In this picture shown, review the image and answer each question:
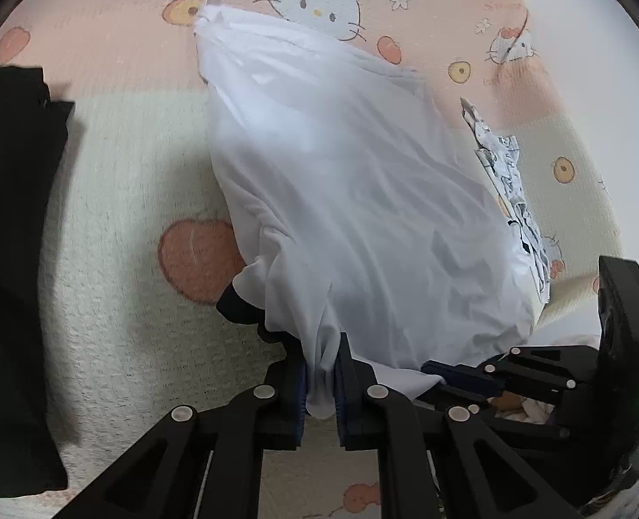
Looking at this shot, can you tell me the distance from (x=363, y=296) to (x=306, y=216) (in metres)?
0.07

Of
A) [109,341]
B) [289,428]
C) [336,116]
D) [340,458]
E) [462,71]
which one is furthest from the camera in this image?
[462,71]

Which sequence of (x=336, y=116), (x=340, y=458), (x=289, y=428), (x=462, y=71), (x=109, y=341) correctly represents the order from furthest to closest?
(x=462, y=71), (x=336, y=116), (x=340, y=458), (x=109, y=341), (x=289, y=428)

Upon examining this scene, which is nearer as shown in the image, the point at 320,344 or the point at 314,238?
the point at 320,344

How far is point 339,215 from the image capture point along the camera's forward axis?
19.4 centimetres

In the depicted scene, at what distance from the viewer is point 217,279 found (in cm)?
14.6

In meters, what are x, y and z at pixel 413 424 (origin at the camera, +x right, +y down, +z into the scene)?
(0.027, 0.047, 0.062)

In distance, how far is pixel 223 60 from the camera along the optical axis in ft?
0.60

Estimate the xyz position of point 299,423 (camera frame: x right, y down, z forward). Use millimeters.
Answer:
(-6, 51, 71)

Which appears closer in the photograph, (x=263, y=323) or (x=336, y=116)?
(x=263, y=323)

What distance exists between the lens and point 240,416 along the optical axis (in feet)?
0.22

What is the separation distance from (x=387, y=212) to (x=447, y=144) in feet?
0.71

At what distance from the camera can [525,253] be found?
0.38 metres

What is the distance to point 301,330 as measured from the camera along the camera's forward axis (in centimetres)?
10.5

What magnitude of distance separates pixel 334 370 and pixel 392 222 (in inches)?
6.18

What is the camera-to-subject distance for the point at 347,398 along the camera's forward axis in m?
0.08

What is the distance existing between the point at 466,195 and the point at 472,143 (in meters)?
0.22

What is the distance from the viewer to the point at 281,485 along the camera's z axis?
121 millimetres

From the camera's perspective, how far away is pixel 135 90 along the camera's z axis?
147 millimetres

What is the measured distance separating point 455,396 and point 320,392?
0.284ft

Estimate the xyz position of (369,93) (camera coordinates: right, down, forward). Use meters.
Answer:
(0.061, -0.204, 0.277)

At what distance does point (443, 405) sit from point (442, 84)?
0.59 m

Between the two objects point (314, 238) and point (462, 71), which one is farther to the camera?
point (462, 71)
